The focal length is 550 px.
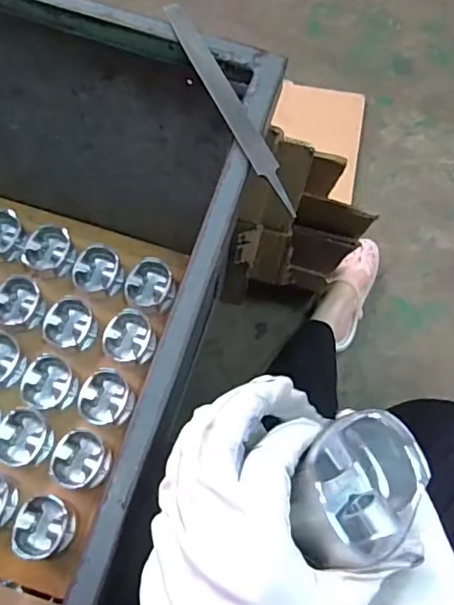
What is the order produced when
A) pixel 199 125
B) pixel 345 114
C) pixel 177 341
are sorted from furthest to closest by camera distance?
pixel 345 114 → pixel 199 125 → pixel 177 341

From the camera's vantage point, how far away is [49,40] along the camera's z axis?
0.545 metres

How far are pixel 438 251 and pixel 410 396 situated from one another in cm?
33.5

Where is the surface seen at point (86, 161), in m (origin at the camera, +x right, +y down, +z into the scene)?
(-0.187, -0.187, 0.728)

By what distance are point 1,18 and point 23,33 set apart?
2.2 cm

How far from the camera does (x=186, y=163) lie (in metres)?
0.668

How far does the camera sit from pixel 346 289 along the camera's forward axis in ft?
3.489

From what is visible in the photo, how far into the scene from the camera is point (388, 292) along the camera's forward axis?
1.194 meters

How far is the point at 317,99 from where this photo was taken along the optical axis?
1.307 meters

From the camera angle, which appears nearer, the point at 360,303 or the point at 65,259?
the point at 65,259

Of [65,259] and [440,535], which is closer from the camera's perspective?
[440,535]

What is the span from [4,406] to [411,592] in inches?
25.08

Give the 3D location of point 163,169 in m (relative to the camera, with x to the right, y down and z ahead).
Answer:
(-0.080, -0.166, 0.687)

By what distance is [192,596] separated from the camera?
8.98 inches

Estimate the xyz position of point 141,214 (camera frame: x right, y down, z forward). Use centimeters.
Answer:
(-12.5, -13.0, 80.5)

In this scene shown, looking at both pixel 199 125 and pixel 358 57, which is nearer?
pixel 199 125

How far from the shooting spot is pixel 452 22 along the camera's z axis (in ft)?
4.702

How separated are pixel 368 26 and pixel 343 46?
84 mm

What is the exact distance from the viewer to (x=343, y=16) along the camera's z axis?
4.595 feet

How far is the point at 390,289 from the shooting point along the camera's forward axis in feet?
3.909

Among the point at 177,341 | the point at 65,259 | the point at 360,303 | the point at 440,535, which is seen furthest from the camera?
the point at 360,303

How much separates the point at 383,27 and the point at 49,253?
43.43 inches

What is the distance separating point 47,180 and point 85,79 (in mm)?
293
